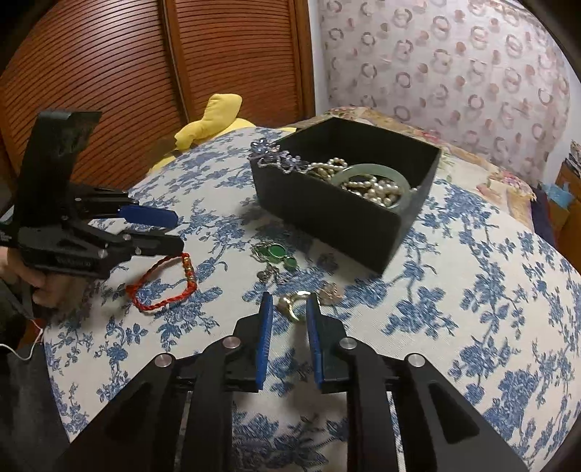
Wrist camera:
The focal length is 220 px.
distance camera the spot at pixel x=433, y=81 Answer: Approximately 1.155 meters
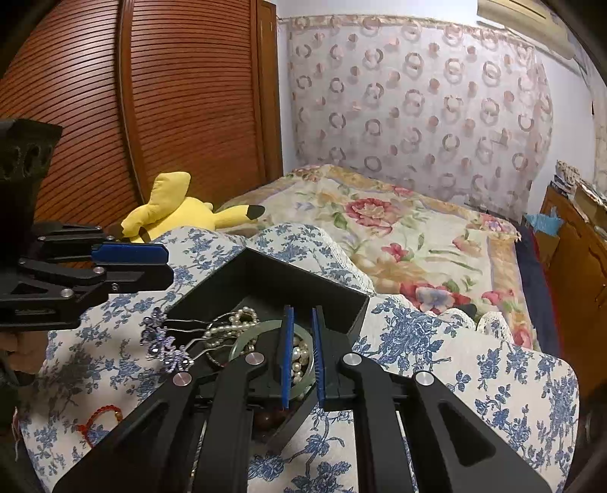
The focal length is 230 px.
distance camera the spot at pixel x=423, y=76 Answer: Approximately 1.195 meters
